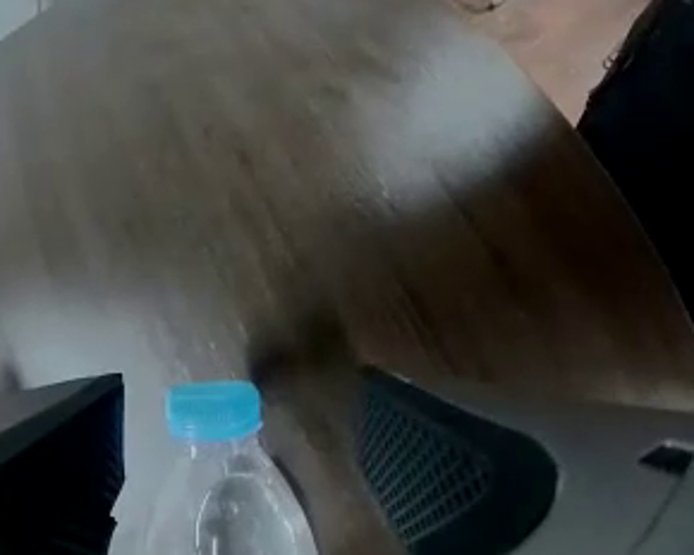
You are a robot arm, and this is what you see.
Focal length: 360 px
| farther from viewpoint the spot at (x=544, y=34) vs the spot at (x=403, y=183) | spot at (x=544, y=34) |
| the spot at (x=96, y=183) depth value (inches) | 5.9 |
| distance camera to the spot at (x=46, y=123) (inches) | 5.9 |
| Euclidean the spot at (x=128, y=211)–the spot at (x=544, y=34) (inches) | 58.6 |
